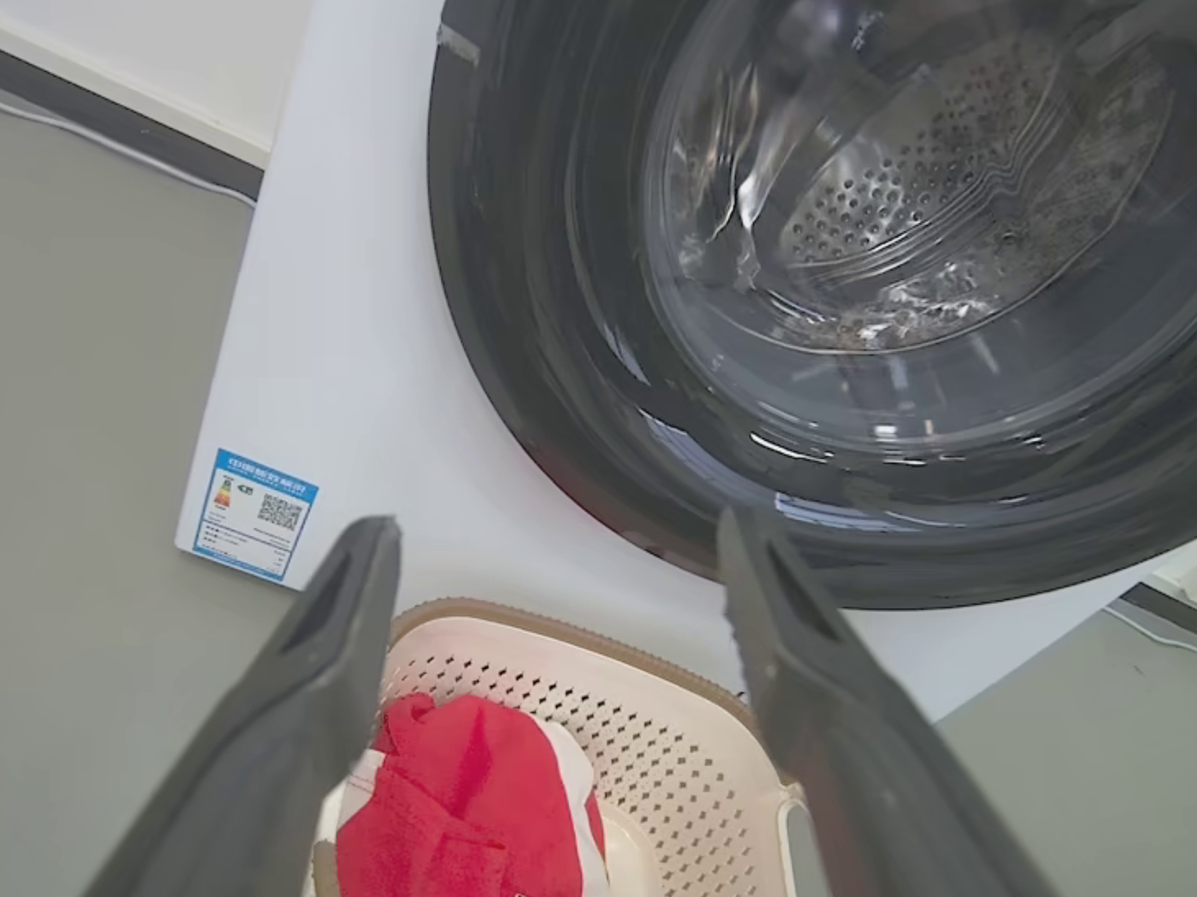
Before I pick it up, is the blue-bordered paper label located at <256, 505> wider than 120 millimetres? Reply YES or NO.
NO.
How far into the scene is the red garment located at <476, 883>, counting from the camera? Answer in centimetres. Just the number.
39.7
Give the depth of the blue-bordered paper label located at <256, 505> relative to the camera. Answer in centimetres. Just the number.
51.6
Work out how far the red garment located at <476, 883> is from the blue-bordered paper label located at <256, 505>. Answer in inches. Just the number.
10.4
